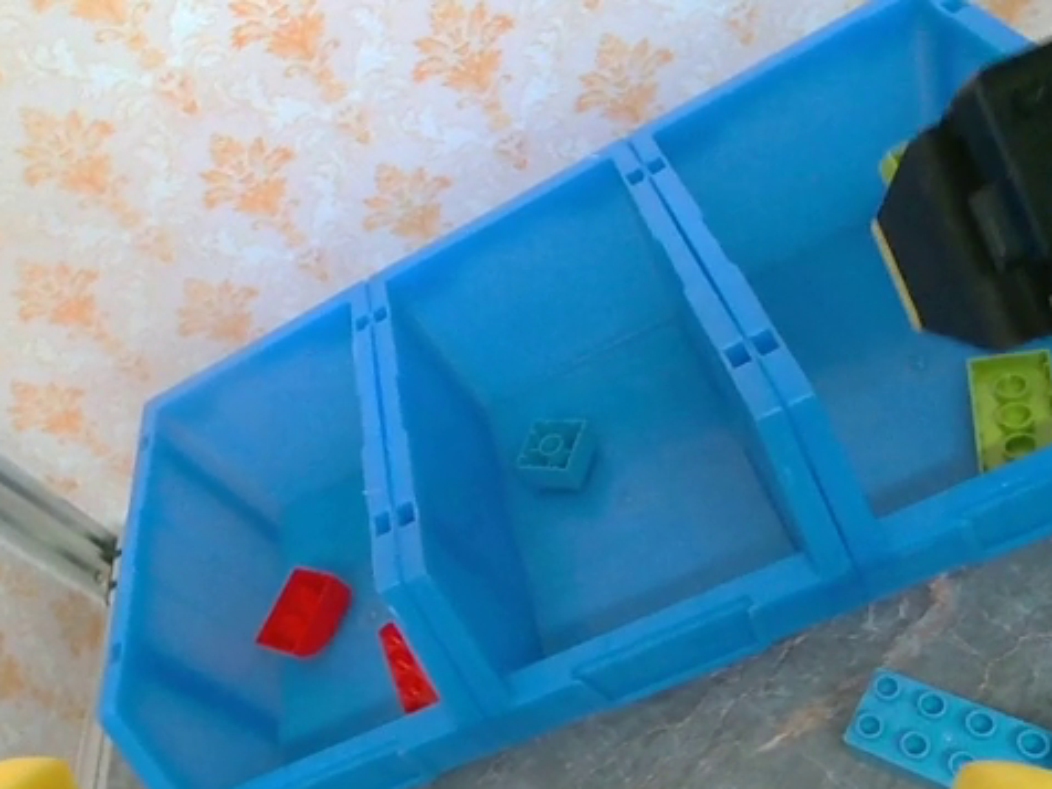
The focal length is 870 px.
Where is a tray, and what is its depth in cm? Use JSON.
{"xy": [622, 655], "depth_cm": 33.7}
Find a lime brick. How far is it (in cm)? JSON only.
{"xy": [1015, 405], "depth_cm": 36.1}
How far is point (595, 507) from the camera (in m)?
0.449
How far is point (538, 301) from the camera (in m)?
0.477
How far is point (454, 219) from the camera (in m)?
0.538
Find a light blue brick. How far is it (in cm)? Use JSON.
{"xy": [555, 451], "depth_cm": 45.3}
